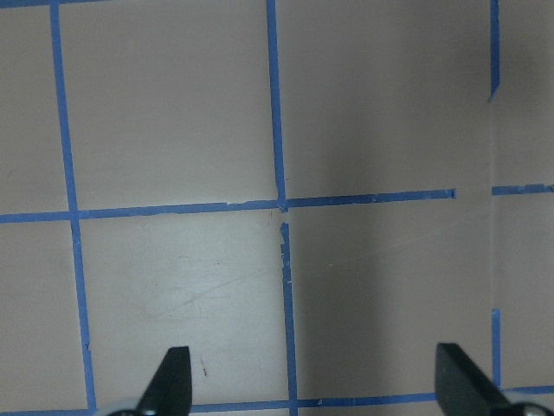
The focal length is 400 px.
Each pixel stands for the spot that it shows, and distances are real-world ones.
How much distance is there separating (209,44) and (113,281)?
0.29 metres

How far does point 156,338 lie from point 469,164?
1.353 ft

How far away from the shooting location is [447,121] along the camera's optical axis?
44.7 cm

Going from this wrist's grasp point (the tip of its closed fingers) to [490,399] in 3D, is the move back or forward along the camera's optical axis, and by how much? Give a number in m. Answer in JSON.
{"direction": "back", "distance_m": 0.051}

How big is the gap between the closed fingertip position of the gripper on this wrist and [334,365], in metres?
0.34

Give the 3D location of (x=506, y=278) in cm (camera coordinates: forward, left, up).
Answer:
(46.1, -26.2, -7.9)

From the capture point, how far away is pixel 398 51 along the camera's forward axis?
0.44m

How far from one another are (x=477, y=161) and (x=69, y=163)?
1.512 feet

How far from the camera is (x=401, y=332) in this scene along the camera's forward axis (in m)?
0.47

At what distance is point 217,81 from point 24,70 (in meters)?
0.22

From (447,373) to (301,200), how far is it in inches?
13.02

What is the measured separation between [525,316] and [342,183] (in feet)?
0.86

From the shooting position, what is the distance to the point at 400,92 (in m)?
0.45

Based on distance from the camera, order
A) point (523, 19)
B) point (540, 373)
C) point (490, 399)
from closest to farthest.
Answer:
point (490, 399) < point (523, 19) < point (540, 373)

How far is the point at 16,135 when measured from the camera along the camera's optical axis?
1.491 feet

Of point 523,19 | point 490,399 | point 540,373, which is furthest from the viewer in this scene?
point 540,373

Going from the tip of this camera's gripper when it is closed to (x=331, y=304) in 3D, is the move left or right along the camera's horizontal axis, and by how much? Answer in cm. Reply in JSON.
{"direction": "right", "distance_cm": 4.8}

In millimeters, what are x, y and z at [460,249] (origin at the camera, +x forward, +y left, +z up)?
(459, -207, -45)

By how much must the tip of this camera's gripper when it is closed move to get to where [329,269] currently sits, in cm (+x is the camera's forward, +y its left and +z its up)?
(30.3, -4.5, -1.2)

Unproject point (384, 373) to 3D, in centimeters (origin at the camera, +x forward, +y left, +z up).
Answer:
(47.3, -12.4, -19.3)

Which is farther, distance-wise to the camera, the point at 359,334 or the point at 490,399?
the point at 359,334

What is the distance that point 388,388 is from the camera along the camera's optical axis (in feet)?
1.56

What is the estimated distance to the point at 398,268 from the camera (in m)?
0.46

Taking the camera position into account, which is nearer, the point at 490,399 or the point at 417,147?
the point at 490,399

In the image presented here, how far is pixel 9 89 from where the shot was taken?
1.477 feet

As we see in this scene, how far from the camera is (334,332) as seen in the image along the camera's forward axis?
470 millimetres
